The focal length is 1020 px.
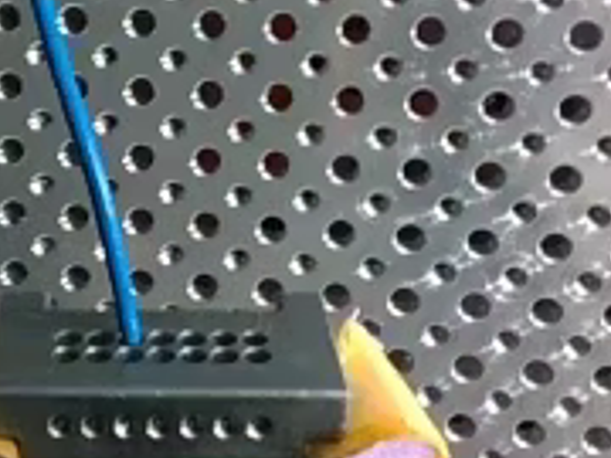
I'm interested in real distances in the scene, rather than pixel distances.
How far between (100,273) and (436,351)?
4.13 inches

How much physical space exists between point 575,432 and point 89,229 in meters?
0.160

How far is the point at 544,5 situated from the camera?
29.0cm

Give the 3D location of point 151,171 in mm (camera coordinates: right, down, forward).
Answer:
(-46, -17, 301)

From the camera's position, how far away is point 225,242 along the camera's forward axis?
1.012ft

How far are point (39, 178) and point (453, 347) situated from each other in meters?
0.136

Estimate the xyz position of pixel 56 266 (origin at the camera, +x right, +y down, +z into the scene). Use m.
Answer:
(-0.077, 0.012, 0.311)

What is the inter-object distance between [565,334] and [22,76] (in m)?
0.177

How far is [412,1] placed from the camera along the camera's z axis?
0.286m

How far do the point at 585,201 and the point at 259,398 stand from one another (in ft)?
0.707

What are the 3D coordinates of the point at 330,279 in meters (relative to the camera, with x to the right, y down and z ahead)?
(0.007, 0.015, 0.313)

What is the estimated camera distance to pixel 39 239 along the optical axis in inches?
12.17

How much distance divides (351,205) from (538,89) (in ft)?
0.196

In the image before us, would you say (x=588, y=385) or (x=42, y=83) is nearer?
(x=42, y=83)

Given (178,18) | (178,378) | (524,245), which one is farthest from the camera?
(524,245)

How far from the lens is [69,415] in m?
0.106

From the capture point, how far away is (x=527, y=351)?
320 millimetres

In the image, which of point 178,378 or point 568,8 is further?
point 568,8

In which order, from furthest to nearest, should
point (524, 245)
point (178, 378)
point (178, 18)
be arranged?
point (524, 245), point (178, 18), point (178, 378)

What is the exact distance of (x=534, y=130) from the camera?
29.8 centimetres

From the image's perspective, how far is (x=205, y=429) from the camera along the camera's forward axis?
10.9 centimetres

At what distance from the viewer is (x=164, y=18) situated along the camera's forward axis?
287mm

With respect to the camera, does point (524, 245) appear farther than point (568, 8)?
Yes
